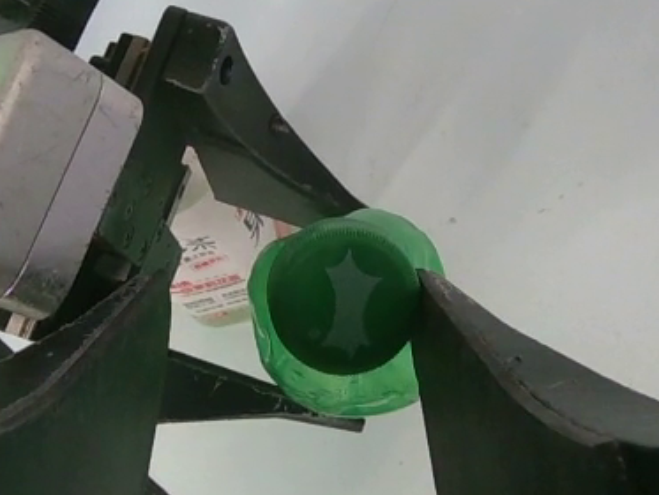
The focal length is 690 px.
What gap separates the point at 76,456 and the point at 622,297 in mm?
396

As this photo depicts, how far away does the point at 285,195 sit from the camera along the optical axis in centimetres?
21.8

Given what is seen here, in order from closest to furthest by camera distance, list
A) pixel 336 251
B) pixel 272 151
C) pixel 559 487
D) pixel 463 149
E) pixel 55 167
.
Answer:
pixel 559 487, pixel 55 167, pixel 336 251, pixel 272 151, pixel 463 149

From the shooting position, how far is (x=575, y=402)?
3.22 inches

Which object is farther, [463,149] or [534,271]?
[463,149]

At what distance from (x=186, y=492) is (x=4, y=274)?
36.6 centimetres

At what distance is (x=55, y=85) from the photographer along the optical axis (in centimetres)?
10.3

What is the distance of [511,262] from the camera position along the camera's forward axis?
445 millimetres

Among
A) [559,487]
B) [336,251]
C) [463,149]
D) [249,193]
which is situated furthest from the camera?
[463,149]

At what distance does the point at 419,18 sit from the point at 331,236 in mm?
431

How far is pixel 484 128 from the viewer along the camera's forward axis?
18.96 inches

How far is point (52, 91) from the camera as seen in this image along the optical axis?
102mm

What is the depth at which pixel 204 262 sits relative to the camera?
35.3cm

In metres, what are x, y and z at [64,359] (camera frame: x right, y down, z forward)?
(-0.037, 0.015, 0.094)

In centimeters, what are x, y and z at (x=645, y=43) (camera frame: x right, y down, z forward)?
(22.0, -14.2, 48.2)

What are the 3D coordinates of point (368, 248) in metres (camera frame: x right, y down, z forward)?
(0.007, 0.000, 0.137)

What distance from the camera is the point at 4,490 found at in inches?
2.63

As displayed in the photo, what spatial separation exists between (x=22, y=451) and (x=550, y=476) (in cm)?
5.4

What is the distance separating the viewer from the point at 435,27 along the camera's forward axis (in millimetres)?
520

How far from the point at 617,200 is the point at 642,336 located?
8.8cm

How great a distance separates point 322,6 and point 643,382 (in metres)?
0.357

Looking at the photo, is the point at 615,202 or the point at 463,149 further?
the point at 463,149

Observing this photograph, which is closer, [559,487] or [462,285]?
[559,487]
